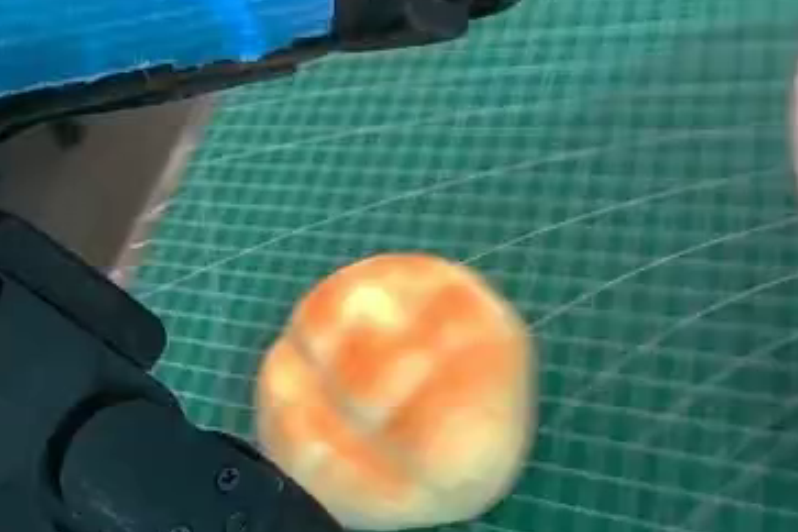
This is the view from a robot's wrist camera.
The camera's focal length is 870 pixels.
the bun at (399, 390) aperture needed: 7.6 cm
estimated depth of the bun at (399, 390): 21.7 cm
